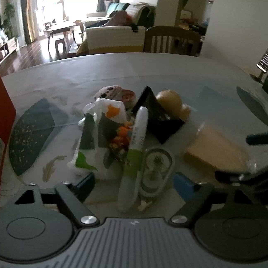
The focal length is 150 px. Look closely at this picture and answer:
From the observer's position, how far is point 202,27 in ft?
8.372

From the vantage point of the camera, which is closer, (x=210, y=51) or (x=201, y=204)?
(x=201, y=204)

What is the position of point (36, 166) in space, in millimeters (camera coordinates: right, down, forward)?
(-152, 50, 203)

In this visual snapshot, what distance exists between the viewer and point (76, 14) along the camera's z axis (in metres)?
3.174

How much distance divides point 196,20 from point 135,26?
3191 millimetres

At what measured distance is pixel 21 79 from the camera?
1.208ft

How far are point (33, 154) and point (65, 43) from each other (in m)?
3.603

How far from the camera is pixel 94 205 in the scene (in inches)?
7.04

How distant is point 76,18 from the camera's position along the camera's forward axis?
10.755ft

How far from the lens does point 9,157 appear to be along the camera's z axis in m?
0.204

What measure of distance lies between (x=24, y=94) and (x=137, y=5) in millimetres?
1965

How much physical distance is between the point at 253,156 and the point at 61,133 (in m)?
0.377

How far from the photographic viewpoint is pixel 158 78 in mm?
394

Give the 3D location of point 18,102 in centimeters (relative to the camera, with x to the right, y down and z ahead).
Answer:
(-28.6, -8.0, 29.8)

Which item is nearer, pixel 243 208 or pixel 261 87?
pixel 243 208

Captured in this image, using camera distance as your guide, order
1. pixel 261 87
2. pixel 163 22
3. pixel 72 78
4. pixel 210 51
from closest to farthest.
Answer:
pixel 72 78, pixel 261 87, pixel 210 51, pixel 163 22

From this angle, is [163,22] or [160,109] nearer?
[160,109]

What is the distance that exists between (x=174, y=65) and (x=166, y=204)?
0.436 m

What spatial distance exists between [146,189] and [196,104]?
0.236 meters

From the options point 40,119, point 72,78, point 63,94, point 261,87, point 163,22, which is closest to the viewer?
point 40,119

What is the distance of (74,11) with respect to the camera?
3.090m

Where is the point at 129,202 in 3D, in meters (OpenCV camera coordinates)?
(-0.006, 0.084, 0.175)

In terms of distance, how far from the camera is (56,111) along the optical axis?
0.284 meters
